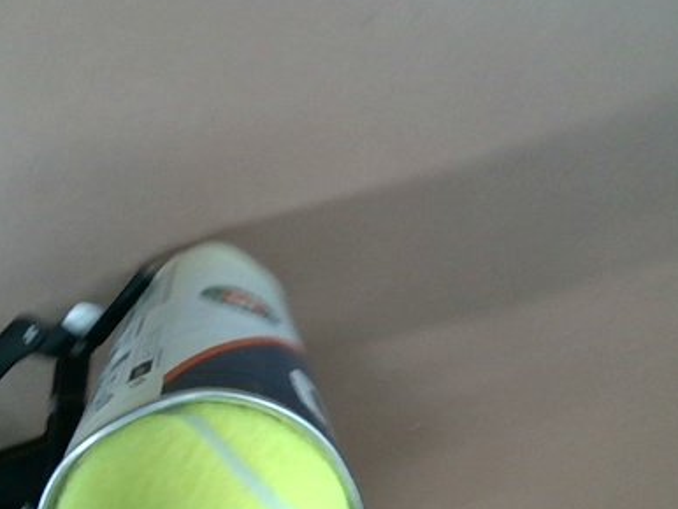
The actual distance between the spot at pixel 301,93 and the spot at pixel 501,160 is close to 10.1 cm.
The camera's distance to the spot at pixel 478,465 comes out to 38.7 cm.
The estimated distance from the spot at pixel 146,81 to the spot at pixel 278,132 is 6.5 cm.
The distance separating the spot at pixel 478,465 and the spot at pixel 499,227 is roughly 14.2 cm.
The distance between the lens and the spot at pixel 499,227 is 34.6 cm.
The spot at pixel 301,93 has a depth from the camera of 32.3 cm.
